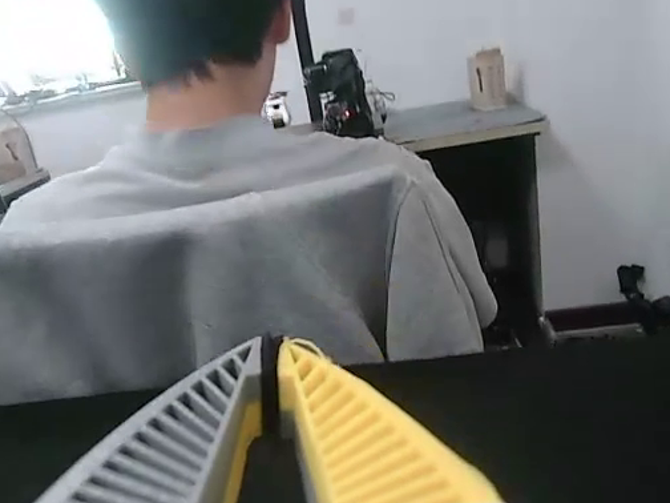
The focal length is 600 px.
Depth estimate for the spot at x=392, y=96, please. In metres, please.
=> That's 2.54 metres.
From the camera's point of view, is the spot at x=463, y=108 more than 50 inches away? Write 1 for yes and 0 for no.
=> 1
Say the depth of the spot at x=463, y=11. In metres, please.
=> 2.39 metres or so.
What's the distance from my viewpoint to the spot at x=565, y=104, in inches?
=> About 88 inches from the camera.
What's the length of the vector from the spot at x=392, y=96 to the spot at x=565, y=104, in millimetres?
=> approx 672 millimetres
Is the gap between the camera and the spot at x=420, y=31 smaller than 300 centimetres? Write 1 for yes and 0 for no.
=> 1
